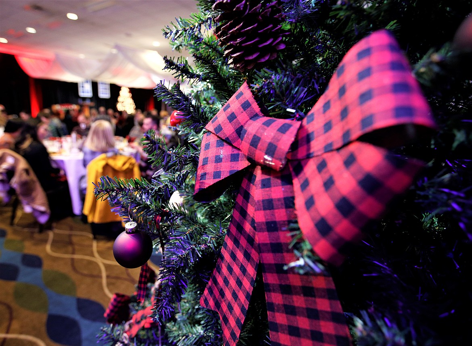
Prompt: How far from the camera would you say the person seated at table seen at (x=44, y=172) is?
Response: By my estimate, the person seated at table seen at (x=44, y=172) is 4.2 m from the camera.

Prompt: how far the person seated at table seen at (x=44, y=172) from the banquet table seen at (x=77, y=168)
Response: The estimated distance from the banquet table seen at (x=77, y=168) to the person seated at table seen at (x=44, y=172) is 0.4 m.

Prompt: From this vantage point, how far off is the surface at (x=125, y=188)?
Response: The camera depth at the surface at (x=125, y=188) is 1.1 m.

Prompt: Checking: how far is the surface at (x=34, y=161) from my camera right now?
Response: From the viewpoint of this photo, the surface at (x=34, y=161) is 4.0 m away.

